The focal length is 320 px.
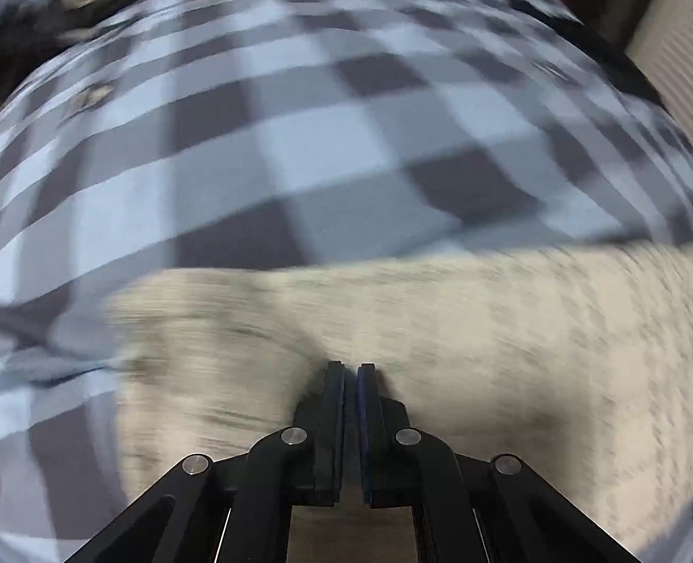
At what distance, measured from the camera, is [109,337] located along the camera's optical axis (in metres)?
0.15

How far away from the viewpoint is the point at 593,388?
0.466 ft

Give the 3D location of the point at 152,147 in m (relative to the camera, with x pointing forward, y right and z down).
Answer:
(0.216, -0.162, -0.112)

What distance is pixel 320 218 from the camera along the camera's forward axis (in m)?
0.18

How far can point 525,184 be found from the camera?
21.0cm

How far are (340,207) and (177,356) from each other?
12.2 centimetres

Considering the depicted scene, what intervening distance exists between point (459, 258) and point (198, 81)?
298mm

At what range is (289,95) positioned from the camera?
237 millimetres

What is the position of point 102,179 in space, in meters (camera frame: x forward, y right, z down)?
(0.201, -0.202, -0.085)

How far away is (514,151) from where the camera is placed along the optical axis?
22.4cm

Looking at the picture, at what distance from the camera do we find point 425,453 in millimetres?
71

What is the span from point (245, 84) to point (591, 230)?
0.33 m

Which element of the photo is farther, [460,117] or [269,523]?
[460,117]

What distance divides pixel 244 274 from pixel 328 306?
4.9cm

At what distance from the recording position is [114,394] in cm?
13.7

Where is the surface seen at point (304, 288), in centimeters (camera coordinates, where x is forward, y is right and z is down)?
(16.8, -2.2, 0.4)

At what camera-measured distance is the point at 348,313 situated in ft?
0.53

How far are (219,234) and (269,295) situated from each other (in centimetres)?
5.0

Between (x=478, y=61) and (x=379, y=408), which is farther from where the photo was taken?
(x=478, y=61)

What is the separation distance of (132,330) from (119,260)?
5.6cm

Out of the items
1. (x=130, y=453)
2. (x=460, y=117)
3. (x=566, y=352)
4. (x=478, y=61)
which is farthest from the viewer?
(x=478, y=61)

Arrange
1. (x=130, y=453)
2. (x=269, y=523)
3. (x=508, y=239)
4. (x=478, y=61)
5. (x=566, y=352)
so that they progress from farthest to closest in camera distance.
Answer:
(x=478, y=61), (x=508, y=239), (x=566, y=352), (x=130, y=453), (x=269, y=523)

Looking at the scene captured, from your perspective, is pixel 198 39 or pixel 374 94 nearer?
pixel 374 94
